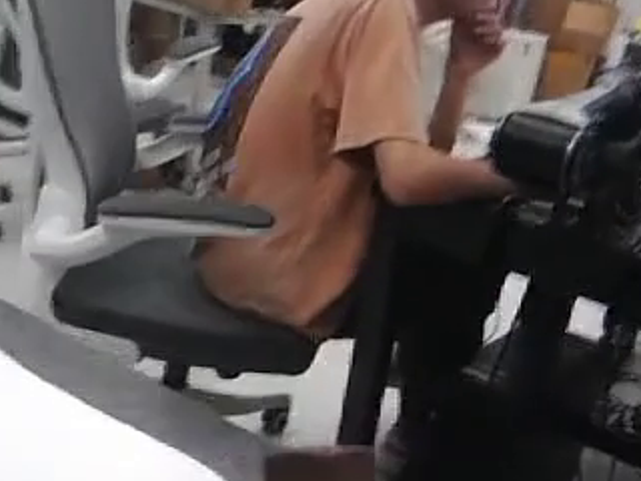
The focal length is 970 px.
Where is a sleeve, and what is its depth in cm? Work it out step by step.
Position in the image: (379, 55)
Opposite edges: (344, 75), (418, 68)
Size in pixels = √((418 - 344)² + (75 - 68)²) = 74 px
Physical size ≈ 11.0 cm
Distance from the camera = focal length × physical size / size in pixels = 970 × 11.0 / 74 = 144.2 cm
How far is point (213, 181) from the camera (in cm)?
167.0
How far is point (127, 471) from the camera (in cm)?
63.4
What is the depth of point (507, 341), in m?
1.957
